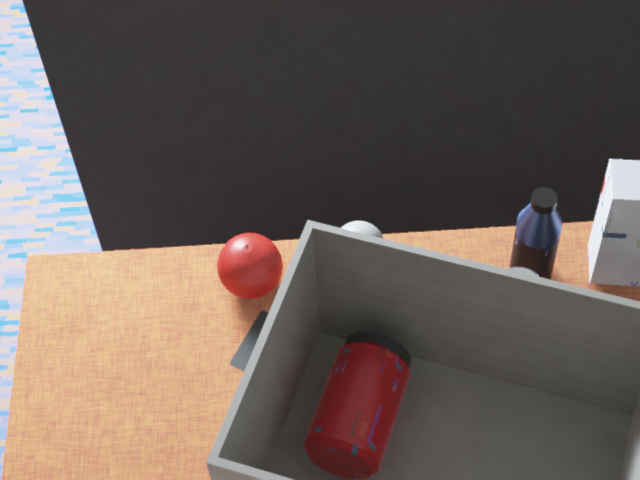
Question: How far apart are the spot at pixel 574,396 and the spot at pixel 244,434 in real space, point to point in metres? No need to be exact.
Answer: 0.4

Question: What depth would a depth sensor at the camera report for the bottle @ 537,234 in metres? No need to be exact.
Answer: 1.4

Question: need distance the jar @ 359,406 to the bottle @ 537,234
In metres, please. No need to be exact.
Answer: 0.3

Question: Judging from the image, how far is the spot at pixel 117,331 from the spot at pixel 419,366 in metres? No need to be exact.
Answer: 0.4

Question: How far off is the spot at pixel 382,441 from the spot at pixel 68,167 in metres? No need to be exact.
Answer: 1.6

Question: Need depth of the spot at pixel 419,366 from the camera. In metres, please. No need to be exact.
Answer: 1.4

